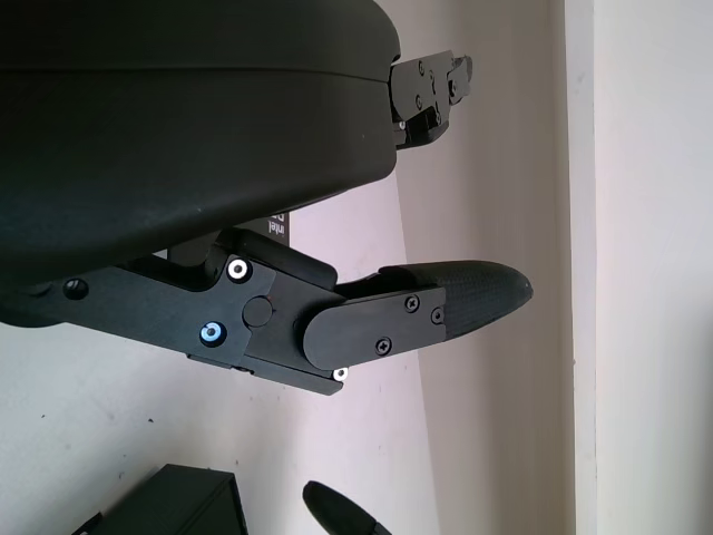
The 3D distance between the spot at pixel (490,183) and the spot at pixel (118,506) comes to 0.40 m.
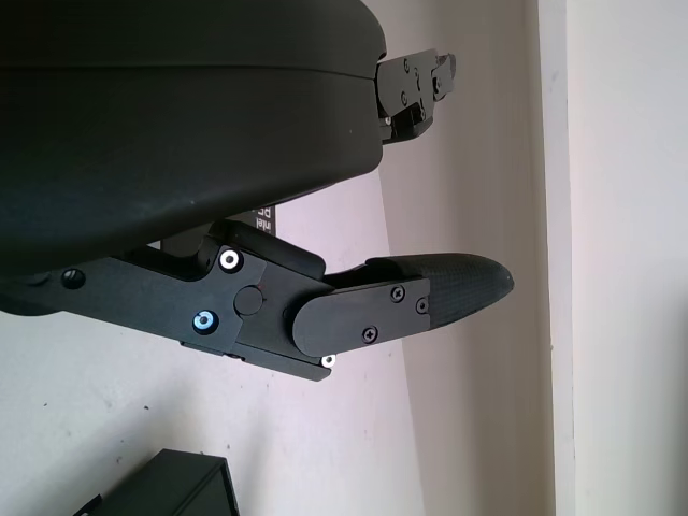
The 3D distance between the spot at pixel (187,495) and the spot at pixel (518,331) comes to 0.43 m.
